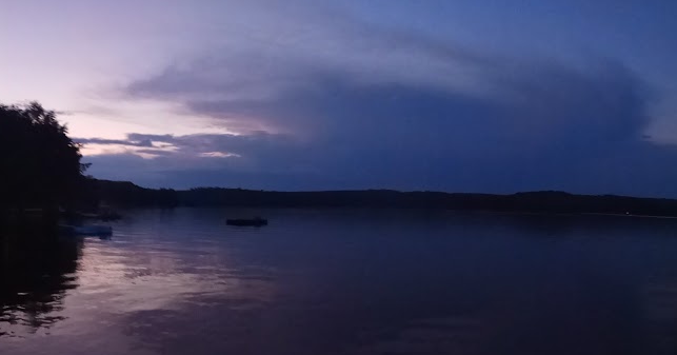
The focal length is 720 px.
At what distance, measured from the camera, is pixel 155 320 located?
23.8 metres

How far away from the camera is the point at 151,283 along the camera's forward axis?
33.0 metres

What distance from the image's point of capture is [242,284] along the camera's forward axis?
3470 cm

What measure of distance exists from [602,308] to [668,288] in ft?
35.8

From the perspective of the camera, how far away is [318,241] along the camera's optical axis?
71.1 m

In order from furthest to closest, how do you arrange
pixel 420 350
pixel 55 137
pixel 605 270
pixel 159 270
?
pixel 55 137 > pixel 605 270 > pixel 159 270 > pixel 420 350

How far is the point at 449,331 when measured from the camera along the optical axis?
2466 cm

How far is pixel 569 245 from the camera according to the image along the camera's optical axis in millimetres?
73867

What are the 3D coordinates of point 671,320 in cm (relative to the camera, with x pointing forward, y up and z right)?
(2969, -572, 1326)

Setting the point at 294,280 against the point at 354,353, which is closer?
the point at 354,353

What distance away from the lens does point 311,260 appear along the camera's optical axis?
4975cm

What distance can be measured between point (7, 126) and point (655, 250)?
207ft

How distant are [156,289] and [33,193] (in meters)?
43.9

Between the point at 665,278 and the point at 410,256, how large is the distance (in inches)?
701

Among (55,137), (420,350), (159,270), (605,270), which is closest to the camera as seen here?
(420,350)

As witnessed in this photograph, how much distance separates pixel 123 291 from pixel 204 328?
844 cm

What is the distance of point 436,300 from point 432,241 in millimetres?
43980

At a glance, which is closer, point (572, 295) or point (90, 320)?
point (90, 320)

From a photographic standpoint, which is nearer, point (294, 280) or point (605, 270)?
point (294, 280)

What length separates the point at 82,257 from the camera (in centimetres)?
4405

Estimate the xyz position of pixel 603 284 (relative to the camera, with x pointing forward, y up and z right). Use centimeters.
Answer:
(4167, -606, 1492)

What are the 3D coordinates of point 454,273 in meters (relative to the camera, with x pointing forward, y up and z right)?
(44.19, -5.81, 6.98)

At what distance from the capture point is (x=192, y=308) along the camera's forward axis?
1058 inches
